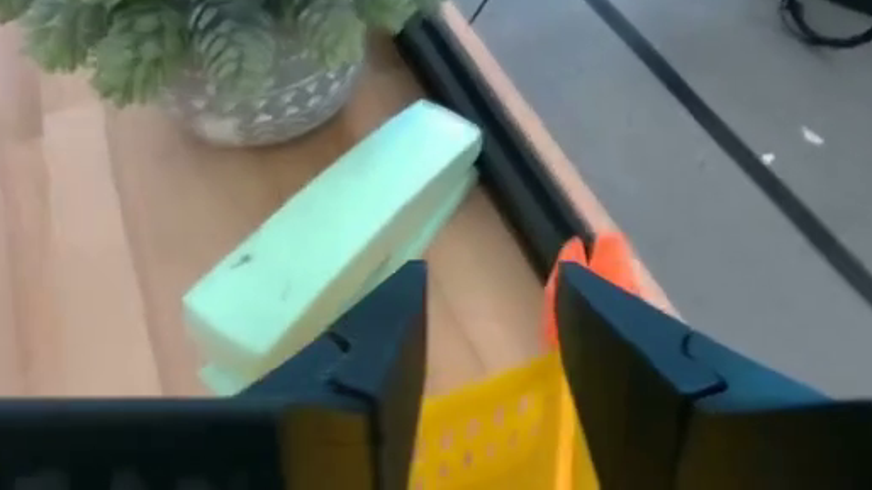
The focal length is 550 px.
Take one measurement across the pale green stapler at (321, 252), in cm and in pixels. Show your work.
Physical size ≈ 11.3 cm
Endpoints: (200, 350), (477, 129)
Size in pixels = √((477 − 200)² + (350 − 129)²) = 354 px
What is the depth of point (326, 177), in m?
0.167
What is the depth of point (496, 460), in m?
0.136
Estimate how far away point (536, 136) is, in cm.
22.7
